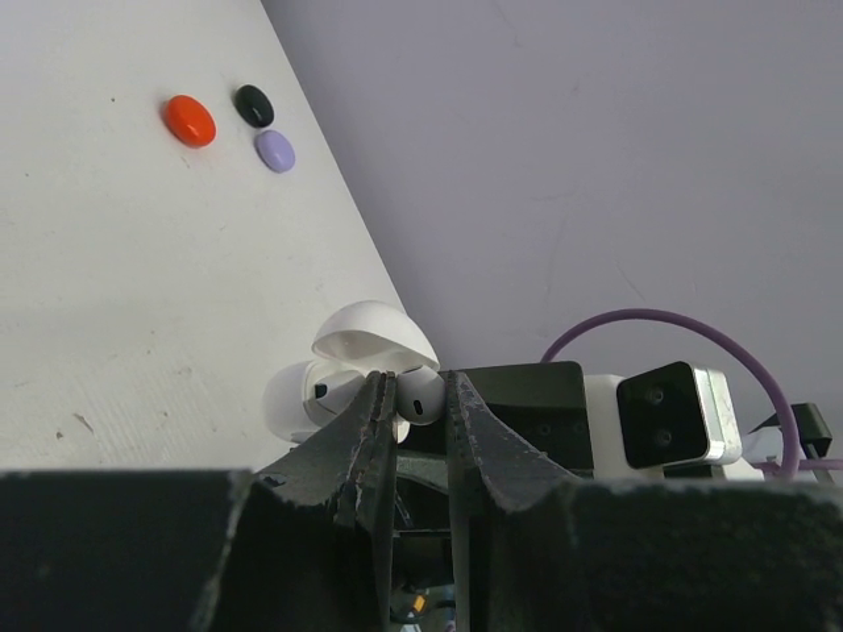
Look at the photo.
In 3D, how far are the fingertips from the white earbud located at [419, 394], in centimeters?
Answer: I'd put it at 1.1 centimeters.
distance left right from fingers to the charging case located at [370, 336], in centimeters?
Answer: 1.5 centimeters left, more or less.
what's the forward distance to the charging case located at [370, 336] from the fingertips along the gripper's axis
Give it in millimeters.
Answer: I'd say 8 millimeters.
